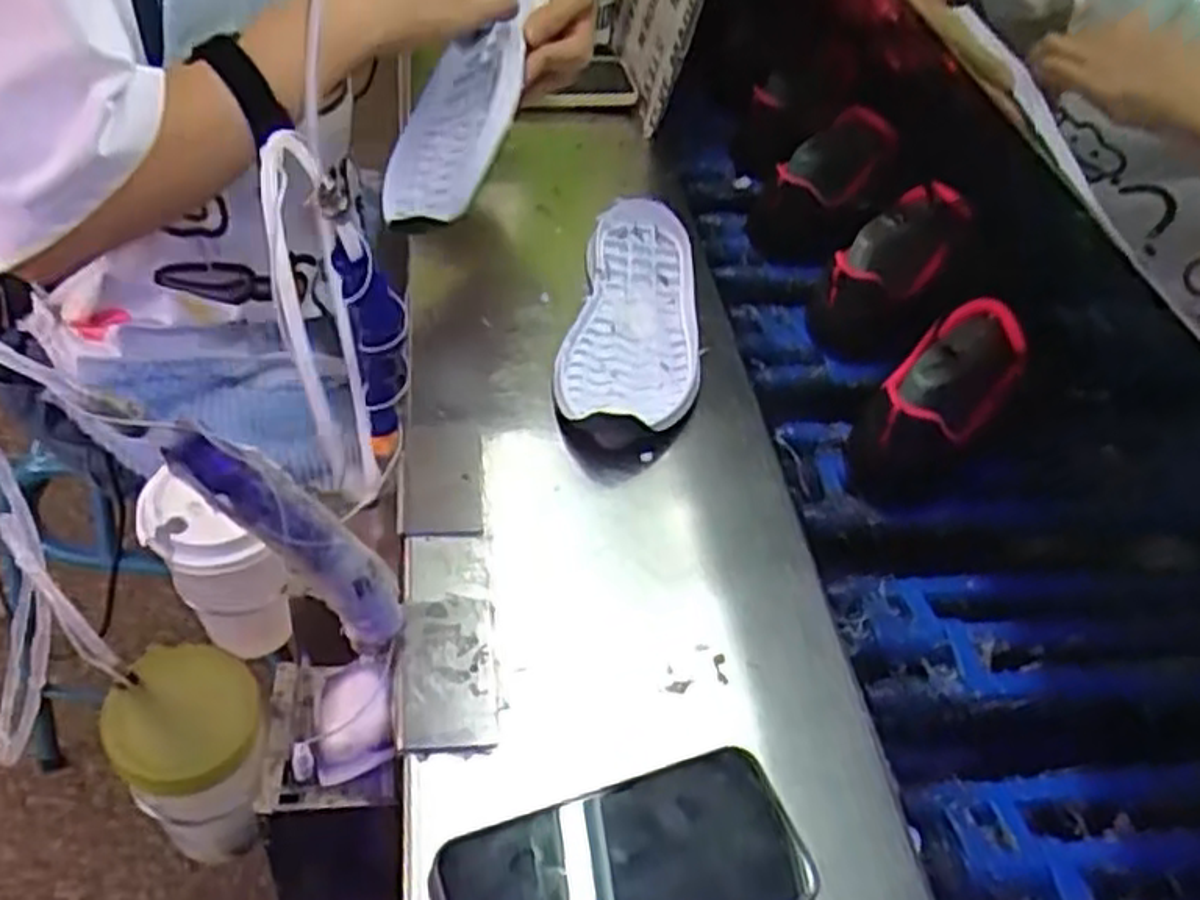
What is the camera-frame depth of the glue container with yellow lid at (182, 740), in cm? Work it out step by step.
Opposite edges: (199, 643), (199, 863)
Actual size across the view ≈ 12.0 cm
Size in pixels = 863 − 643 = 220 px
Focal length ≈ 980 px
Distance = focal length × actual size ÷ size in pixels = 980 × 12.0 ÷ 220 = 53.5 cm
